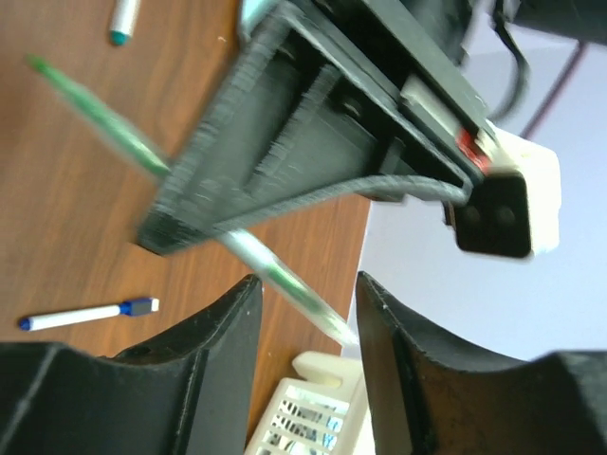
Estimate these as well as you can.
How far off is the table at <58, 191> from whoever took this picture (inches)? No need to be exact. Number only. 11
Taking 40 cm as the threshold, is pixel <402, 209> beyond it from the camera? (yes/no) yes
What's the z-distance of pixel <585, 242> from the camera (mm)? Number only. 636
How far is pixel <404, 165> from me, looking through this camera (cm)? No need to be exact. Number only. 15
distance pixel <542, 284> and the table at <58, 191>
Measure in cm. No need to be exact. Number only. 71
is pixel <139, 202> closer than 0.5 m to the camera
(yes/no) yes
